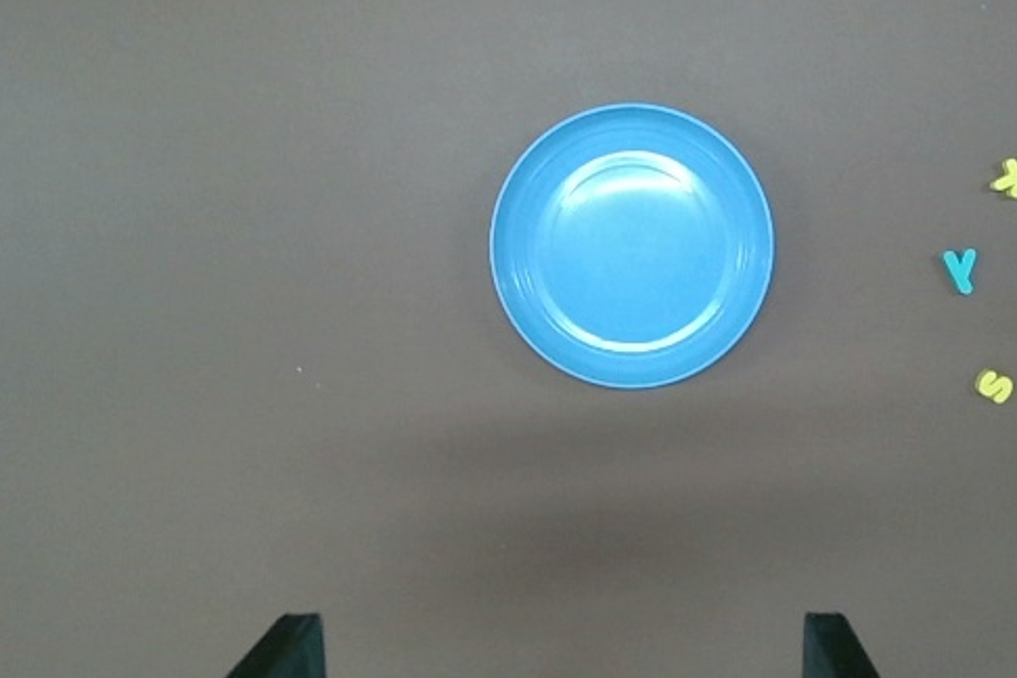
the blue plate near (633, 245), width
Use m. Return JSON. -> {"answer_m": 0.198}
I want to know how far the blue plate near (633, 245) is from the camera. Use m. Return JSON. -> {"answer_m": 0.581}
